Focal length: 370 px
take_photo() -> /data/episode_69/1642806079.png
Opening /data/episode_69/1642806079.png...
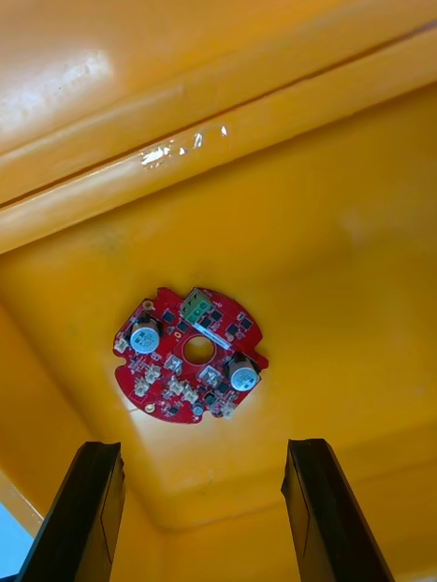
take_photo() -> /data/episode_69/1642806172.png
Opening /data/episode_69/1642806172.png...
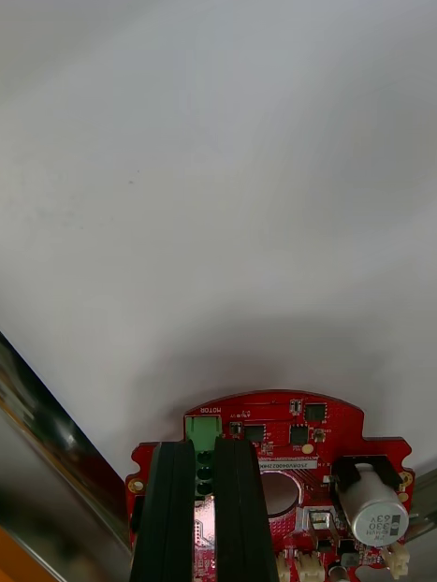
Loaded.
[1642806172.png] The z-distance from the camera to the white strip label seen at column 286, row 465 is 0.122 metres.
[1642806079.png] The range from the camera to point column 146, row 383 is 0.221 metres.
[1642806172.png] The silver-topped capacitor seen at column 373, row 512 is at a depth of 0.108 metres.
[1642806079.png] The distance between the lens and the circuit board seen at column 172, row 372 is 0.226 metres.
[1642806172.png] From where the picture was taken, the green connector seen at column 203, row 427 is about 0.114 metres away.
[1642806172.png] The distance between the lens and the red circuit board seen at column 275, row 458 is 0.121 metres.
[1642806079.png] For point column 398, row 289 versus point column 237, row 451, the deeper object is point column 237, row 451.
